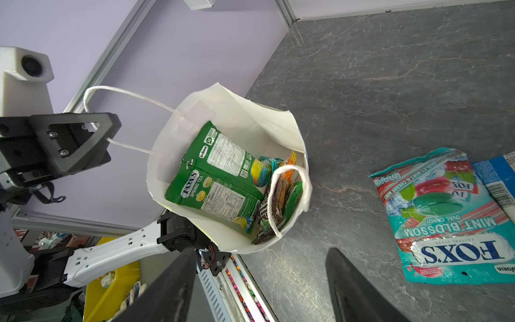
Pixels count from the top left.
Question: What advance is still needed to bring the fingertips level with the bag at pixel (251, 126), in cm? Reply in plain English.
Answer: Still 26.0 cm.

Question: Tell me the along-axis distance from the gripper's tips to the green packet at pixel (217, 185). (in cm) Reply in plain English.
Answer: 18.4 cm ahead.

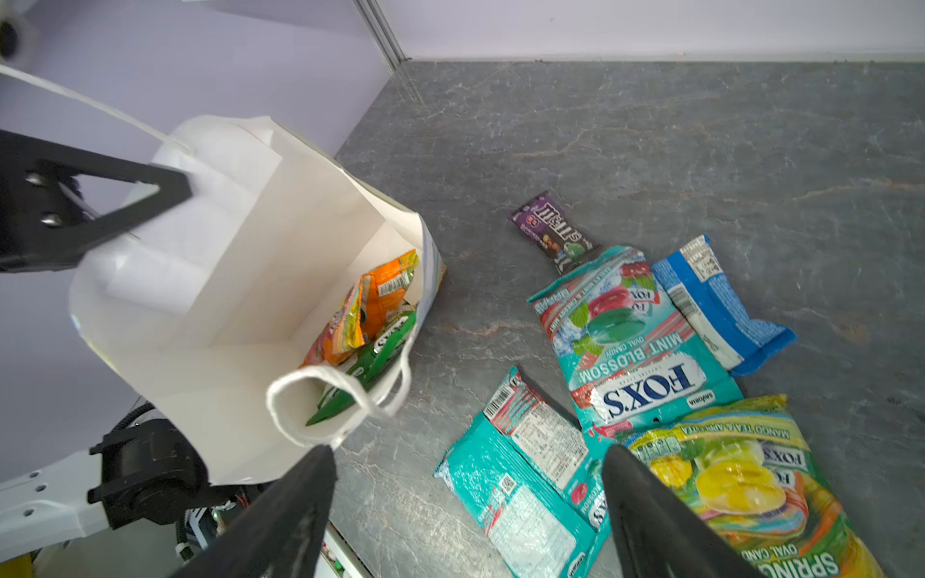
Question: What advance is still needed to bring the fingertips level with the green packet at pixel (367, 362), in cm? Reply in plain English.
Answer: Still 18.9 cm.

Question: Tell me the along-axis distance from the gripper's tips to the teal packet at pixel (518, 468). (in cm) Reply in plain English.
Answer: 12.9 cm ahead.

